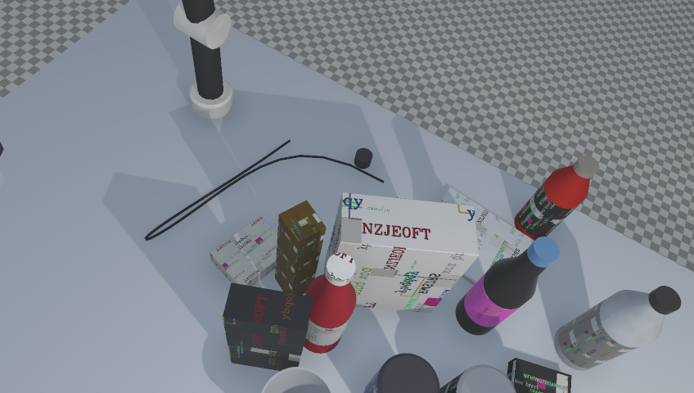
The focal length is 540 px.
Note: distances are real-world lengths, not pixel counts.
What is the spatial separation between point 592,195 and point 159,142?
5.307ft

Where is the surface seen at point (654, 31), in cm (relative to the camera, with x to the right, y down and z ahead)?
(142.8, -76.6, 248.8)

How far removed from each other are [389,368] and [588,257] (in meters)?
0.431

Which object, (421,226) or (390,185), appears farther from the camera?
(390,185)

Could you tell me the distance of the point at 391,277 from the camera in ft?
2.201

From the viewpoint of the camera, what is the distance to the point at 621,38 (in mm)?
2428

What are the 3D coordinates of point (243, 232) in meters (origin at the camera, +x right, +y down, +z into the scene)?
(-0.149, 0.053, 0.772)

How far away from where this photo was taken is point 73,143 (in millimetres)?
840

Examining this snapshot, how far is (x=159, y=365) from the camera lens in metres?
0.692

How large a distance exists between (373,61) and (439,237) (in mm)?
1637

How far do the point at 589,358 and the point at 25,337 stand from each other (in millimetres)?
741

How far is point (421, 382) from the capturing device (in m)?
0.618

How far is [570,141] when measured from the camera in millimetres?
2070

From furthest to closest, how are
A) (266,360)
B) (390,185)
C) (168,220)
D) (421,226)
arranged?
1. (390,185)
2. (168,220)
3. (266,360)
4. (421,226)

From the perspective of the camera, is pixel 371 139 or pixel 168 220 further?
pixel 371 139

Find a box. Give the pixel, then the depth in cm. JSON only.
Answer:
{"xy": [403, 249], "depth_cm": 59.9}

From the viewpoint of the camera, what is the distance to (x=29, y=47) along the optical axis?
1.939m

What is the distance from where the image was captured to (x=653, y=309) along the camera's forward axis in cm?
61.5

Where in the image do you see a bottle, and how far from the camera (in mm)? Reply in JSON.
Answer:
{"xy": [331, 304], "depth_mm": 590}
